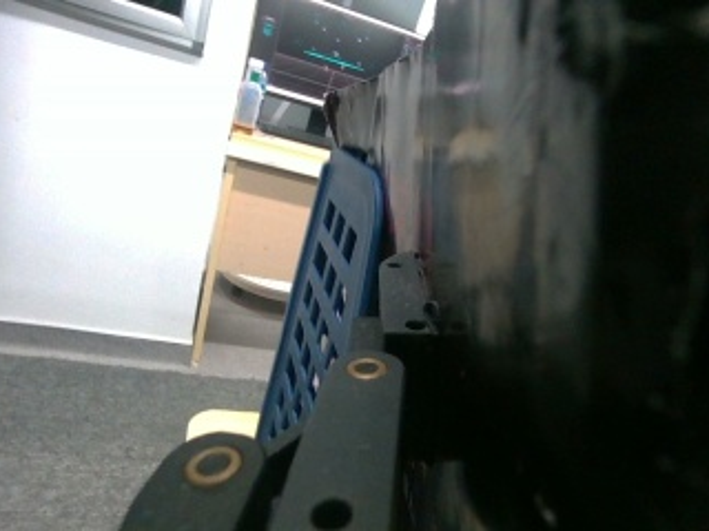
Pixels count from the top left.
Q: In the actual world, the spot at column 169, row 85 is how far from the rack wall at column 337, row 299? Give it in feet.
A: Roughly 4.3 feet.
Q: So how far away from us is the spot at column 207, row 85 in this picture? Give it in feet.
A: Somewhere near 4.3 feet.
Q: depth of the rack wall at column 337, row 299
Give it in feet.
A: I'd estimate 0.6 feet.
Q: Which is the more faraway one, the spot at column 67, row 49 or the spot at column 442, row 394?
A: The spot at column 67, row 49.
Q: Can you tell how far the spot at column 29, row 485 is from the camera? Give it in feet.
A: 3.3 feet or so.
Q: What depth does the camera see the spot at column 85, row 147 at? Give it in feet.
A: Somewhere near 4.3 feet.
